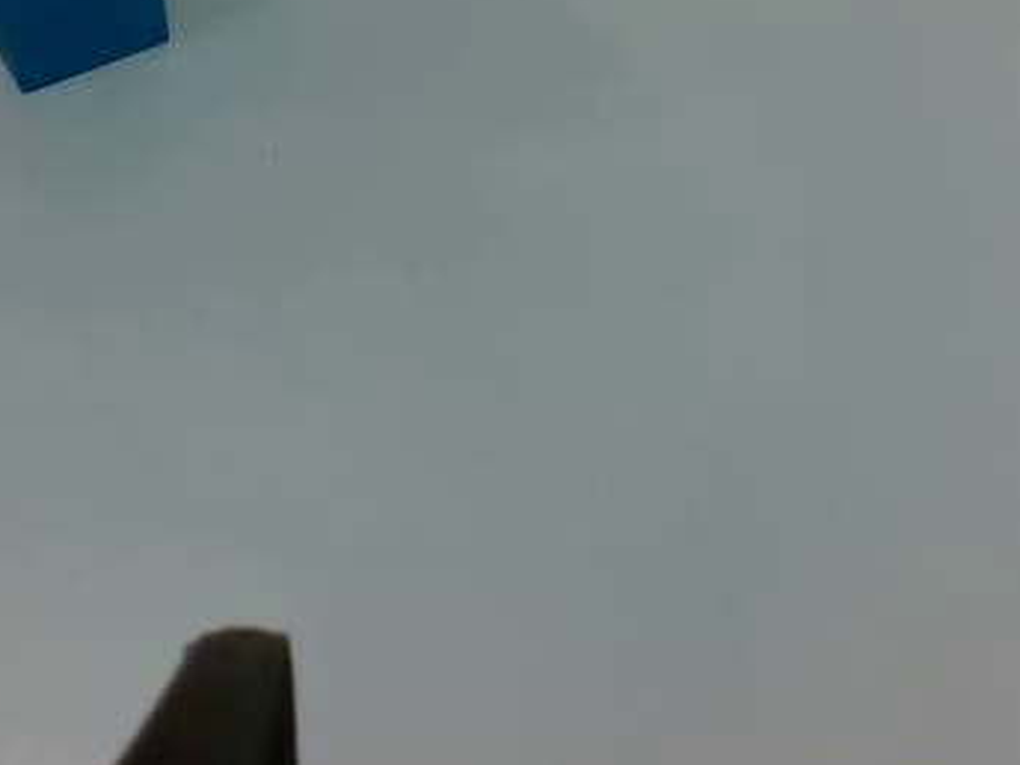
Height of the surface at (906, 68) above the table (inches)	0
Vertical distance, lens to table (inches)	15
